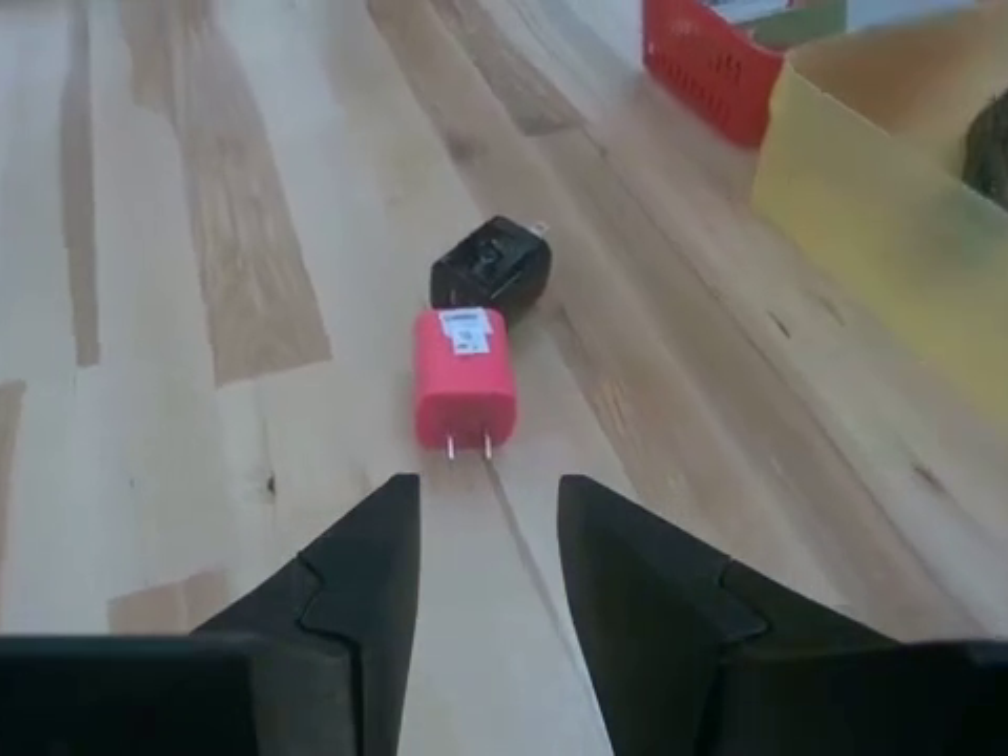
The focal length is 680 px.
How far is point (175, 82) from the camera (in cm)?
39.6
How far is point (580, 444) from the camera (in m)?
0.250
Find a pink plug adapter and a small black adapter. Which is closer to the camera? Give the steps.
Pink plug adapter: pixel (463, 376), depth ≈ 22.5 cm
Small black adapter: pixel (490, 261), depth ≈ 26.1 cm
Depths: 22.5 < 26.1
Closer to the camera: pink plug adapter
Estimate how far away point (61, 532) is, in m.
0.229
